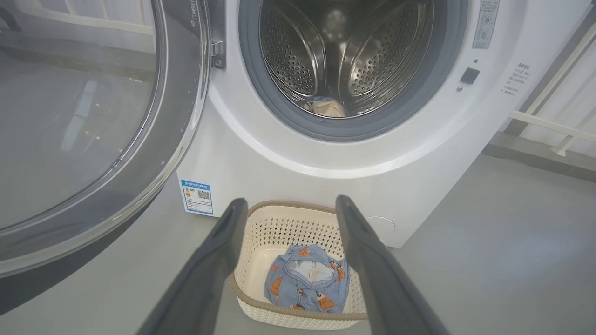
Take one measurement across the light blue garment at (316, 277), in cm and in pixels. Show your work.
True size ≈ 18.1 cm
Opposite edges: (269, 271), (348, 282)
Size in pixels = √((348 − 269)² + (282 − 271)²) = 80 px
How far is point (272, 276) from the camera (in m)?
0.486
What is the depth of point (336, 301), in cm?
47.3
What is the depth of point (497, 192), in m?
0.916
